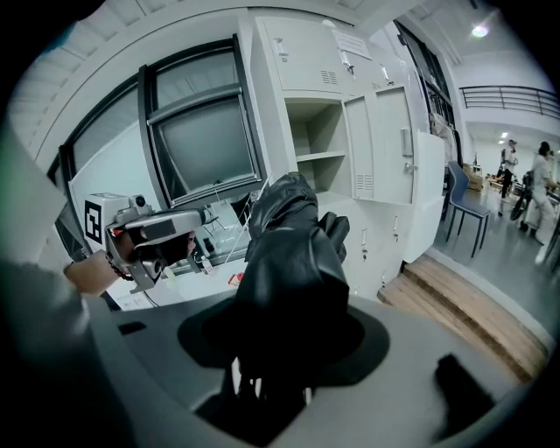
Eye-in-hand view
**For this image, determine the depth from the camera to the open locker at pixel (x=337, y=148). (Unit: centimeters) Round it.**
56 cm from the camera.

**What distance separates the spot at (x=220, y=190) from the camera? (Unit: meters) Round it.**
1.05 m.

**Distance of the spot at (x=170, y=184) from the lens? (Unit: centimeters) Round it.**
96 cm, roughly.

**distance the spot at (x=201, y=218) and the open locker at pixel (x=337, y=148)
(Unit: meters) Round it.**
Looks like 0.66 m.

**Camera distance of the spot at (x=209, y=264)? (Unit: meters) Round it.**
1.06 m from the camera.

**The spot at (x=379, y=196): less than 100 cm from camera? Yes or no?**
Yes

